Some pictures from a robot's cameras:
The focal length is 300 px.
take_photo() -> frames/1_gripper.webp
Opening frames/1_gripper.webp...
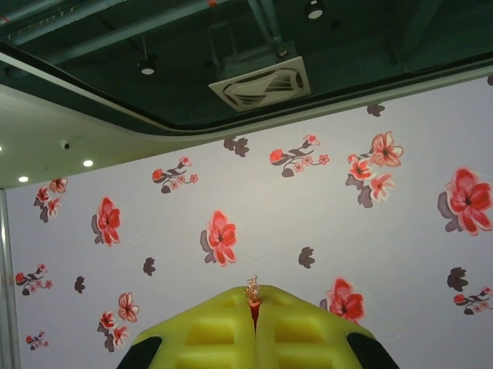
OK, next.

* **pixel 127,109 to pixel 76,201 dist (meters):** 2.44
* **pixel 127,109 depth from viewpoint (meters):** 2.94
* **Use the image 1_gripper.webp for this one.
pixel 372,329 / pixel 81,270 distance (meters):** 0.68
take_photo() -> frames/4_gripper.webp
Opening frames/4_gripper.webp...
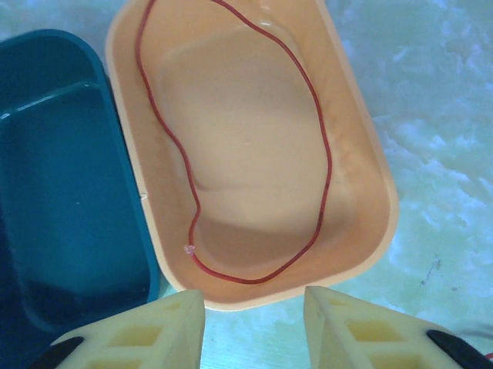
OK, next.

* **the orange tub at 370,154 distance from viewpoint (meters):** 0.20
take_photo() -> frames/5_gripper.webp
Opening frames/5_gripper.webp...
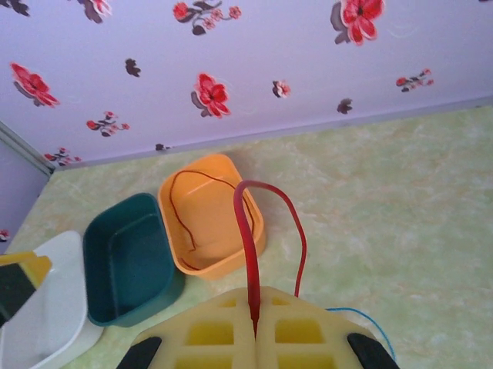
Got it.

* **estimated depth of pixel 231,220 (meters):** 0.59
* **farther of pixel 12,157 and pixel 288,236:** pixel 12,157
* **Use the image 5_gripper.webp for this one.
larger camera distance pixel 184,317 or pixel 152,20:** pixel 152,20
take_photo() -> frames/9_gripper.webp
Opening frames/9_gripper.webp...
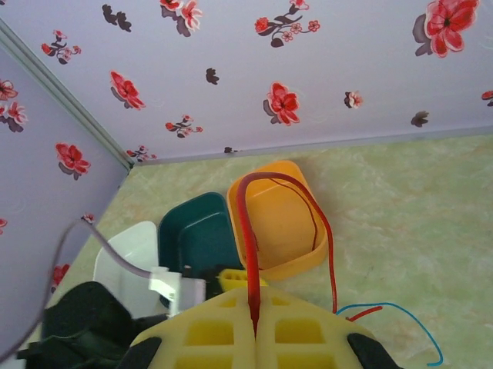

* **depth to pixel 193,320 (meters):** 0.07
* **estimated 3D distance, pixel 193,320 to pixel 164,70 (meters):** 0.74
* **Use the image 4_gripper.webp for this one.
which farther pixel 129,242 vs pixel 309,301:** pixel 129,242
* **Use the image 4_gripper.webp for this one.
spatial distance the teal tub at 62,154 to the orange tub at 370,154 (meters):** 0.27
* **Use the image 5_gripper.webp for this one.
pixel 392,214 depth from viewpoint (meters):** 0.50
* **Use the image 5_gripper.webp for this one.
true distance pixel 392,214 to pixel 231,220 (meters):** 0.29
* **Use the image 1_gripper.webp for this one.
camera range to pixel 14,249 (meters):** 0.80
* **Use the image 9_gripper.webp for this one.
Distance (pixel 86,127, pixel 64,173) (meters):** 0.16
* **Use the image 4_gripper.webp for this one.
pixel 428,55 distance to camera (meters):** 0.27
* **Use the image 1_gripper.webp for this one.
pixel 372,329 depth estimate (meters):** 0.56
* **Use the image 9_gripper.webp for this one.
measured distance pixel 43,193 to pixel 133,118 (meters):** 0.32
